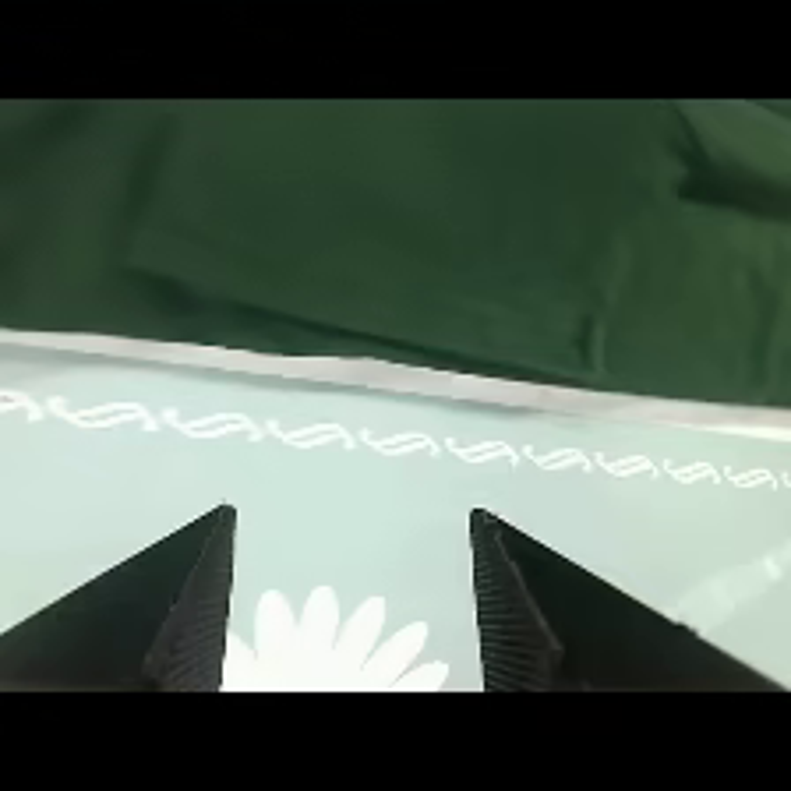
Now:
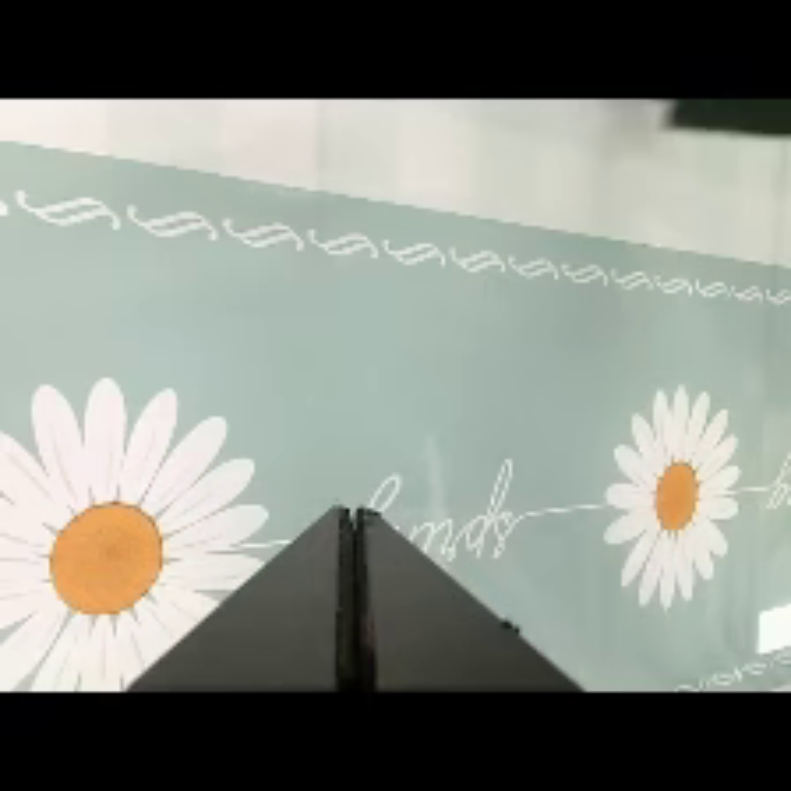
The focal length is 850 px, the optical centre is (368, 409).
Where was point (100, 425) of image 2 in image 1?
[316, 628]
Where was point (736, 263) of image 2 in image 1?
out of view
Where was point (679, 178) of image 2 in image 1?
out of view
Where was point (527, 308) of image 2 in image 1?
[740, 519]
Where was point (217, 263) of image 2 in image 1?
[437, 478]
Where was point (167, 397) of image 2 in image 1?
[378, 603]
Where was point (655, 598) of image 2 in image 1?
out of view
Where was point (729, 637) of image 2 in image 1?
out of view
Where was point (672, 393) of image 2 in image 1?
out of view
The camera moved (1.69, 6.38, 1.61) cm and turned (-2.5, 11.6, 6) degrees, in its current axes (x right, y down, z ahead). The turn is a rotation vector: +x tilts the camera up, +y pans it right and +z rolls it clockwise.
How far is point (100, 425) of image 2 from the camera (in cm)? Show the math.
In image 1: (316, 628)
Lens distortion: small
Corrected for the turn = (316, 628) rotated by (2.5, -11.6, -6) degrees = (163, 608)
Parallax in y = 608 - 425 = 183 px
Pixels from centre = 608 - 409 = 199 px
Depth = (focal length * move down - pixels from centre * move ahead) / parallax = (850 * 6.38 - 199 * 1.61) / 183 = (5423 - 320.39) / 183 = 5102.61 / 183 = 27.9 cm
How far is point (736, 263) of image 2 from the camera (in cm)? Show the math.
In image 1: out of view, so can't triangulate
Depth ≈ 47.1 cm
